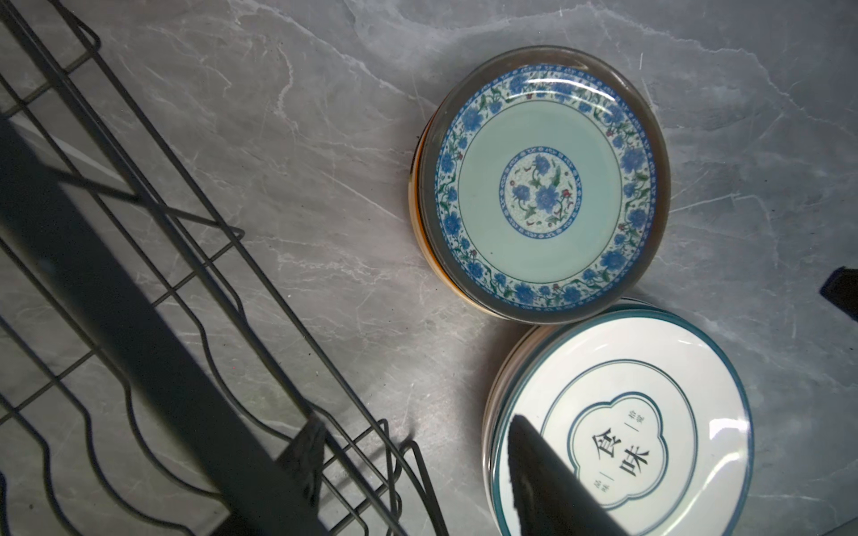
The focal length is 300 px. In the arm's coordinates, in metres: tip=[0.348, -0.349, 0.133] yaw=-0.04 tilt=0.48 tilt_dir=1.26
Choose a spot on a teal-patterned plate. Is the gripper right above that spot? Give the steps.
Teal-patterned plate: at (541, 186)
Going straight down, the gripper lands at: (391, 340)
Gap right in the picture ≈ 0.092 m
Gap up in the picture ≈ 0.097 m
Picture right, in the arm's axes = (cos(yaw), sin(yaw)) = (cos(-0.04), sin(-0.04)) = (0.999, -0.040)
Picture up, in the arm's axes = (-sin(yaw), cos(yaw)) = (0.040, 0.999)
Move = gap right * picture right + gap up * picture up = 0.092 * (0.999, -0.040) + 0.097 * (0.040, 0.999) = (0.096, 0.093) m
New position = tip + move = (0.348, -0.349) + (0.096, 0.093) = (0.444, -0.256) m
Distance to move = sqrt(0.096^2 + 0.093^2) = 0.134 m
Lined up (within 0.02 m)? 0.134 >= 0.02, so no
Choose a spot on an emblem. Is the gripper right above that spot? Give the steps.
Emblem: at (650, 418)
Going straight down, the gripper lands at: (391, 340)
Gap right in the picture ≈ 0.180 m
Gap up in the picture ≈ -0.052 m
Picture right, in the arm's axes = (cos(yaw), sin(yaw)) = (cos(-0.04), sin(-0.04)) = (0.999, -0.040)
Picture up, in the arm's axes = (-sin(yaw), cos(yaw)) = (0.040, 0.999)
Move = gap right * picture right + gap up * picture up = 0.180 * (0.999, -0.040) + (-0.052) * (0.040, 0.999) = (0.178, -0.059) m
New position = tip + move = (0.348, -0.349) + (0.178, -0.059) = (0.526, -0.408) m
Distance to move = sqrt(0.178^2 + (-0.059)^2) = 0.188 m
Lined up (within 0.02 m)? 0.188 >= 0.02, so no
